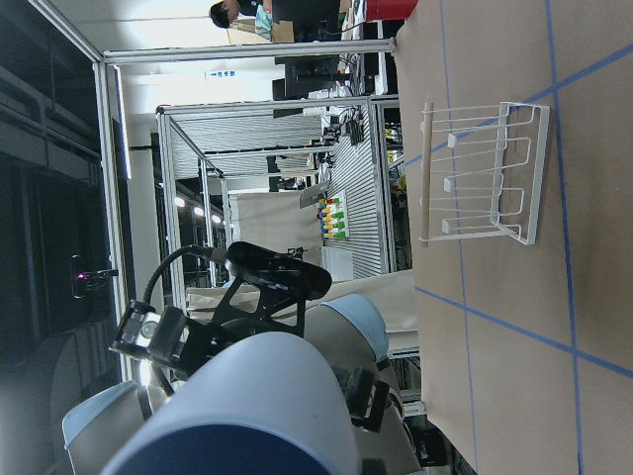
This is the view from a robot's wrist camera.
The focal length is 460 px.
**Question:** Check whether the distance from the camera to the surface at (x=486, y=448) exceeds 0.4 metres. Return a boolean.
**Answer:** true

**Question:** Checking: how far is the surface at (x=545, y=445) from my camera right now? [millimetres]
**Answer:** 798 millimetres

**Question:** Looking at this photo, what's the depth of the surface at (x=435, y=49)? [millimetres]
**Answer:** 1138 millimetres

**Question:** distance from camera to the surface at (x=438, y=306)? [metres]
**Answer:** 1.287 metres

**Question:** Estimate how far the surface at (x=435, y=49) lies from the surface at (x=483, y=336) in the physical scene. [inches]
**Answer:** 27.7 inches

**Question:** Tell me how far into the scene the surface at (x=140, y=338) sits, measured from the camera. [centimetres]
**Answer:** 22.3 centimetres

